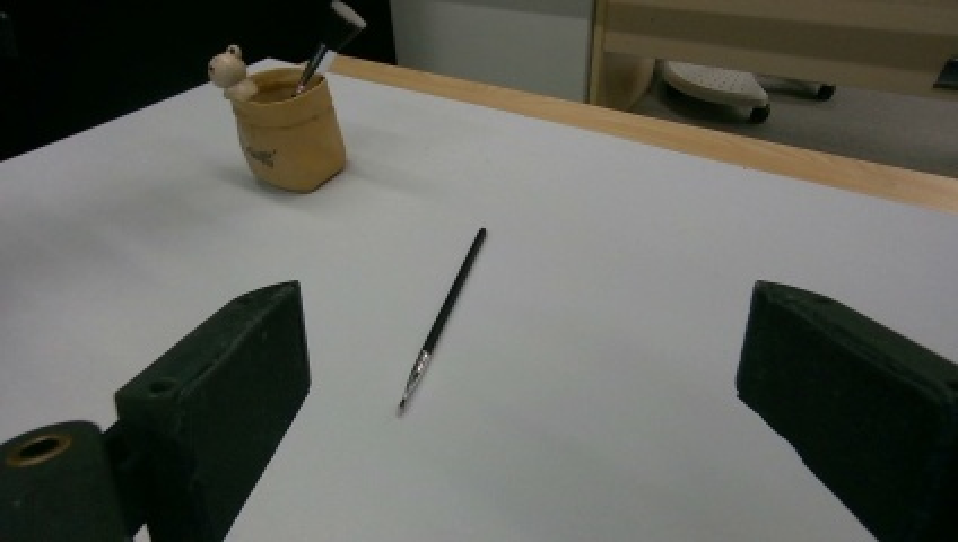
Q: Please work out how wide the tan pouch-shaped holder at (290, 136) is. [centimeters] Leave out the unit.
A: 7.6
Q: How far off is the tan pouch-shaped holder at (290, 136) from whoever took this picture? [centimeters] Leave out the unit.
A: 36.8
